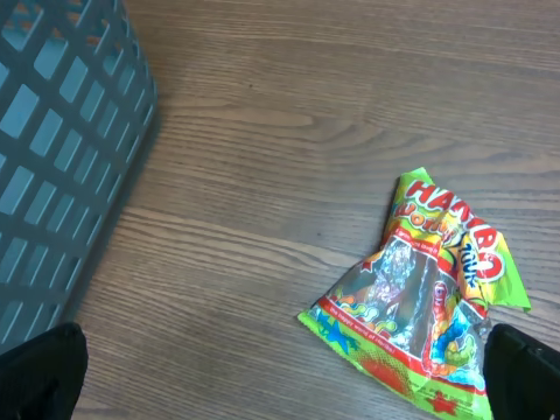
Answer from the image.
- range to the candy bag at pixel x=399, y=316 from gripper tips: 7.6 inches
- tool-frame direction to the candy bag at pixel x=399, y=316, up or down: down
